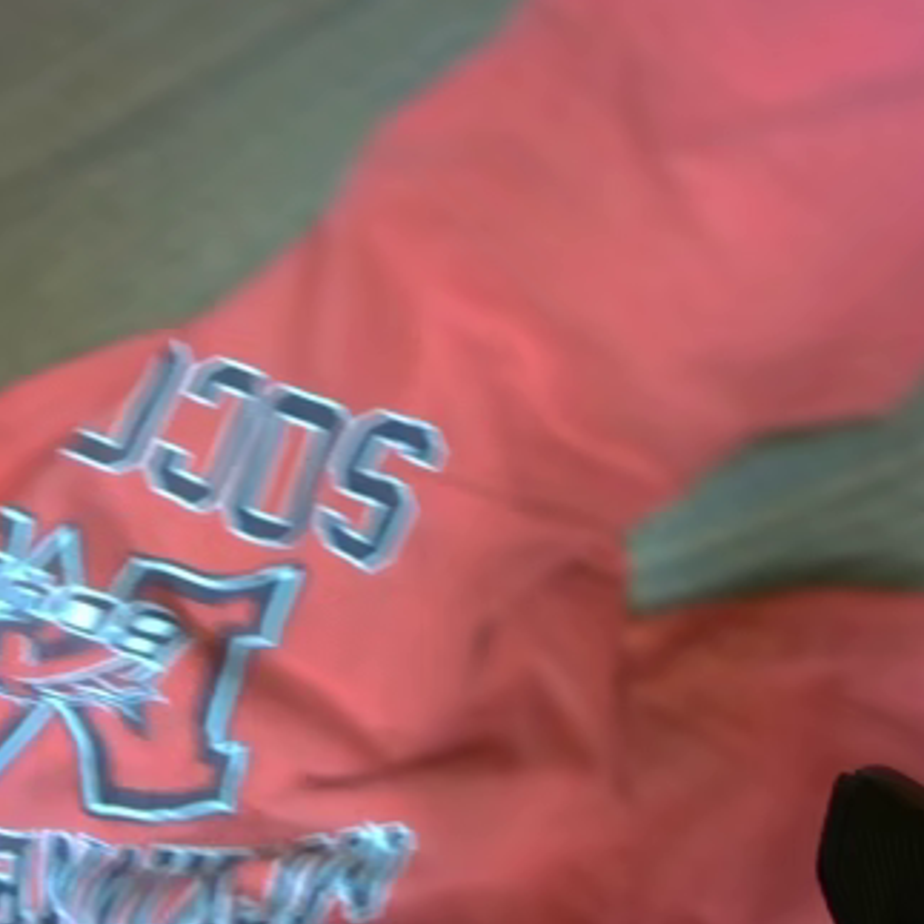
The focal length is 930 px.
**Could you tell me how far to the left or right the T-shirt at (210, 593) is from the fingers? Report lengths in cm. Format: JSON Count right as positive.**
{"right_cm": -6.2}

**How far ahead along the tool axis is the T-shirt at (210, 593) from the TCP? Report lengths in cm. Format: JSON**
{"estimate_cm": 19.9}

